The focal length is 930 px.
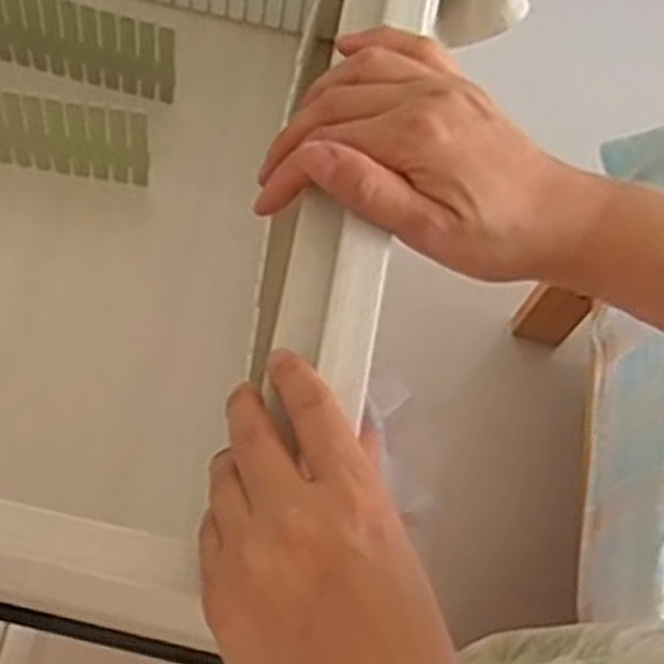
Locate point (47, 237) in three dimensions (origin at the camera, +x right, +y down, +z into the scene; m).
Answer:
(-0.176, -0.057, 0.551)

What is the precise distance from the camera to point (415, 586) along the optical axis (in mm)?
297

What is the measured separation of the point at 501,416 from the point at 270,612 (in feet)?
4.793

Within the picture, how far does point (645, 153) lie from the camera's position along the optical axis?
115.2cm

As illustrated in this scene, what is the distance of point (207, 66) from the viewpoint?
62.5 centimetres

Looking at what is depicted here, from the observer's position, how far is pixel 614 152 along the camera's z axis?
3.882 ft

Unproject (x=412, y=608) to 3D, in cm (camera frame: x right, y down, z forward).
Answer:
(2.4, 8.8, 29.2)

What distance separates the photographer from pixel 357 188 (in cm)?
37.1

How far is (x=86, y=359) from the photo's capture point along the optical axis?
515 mm

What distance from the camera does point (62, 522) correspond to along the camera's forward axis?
321 mm

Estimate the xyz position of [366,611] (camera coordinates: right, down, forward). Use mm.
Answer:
(9, 87, 286)

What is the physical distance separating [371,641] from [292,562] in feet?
0.110

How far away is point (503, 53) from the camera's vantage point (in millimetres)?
2136

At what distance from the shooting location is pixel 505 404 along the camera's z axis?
1708 mm

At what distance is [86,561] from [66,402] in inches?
7.47
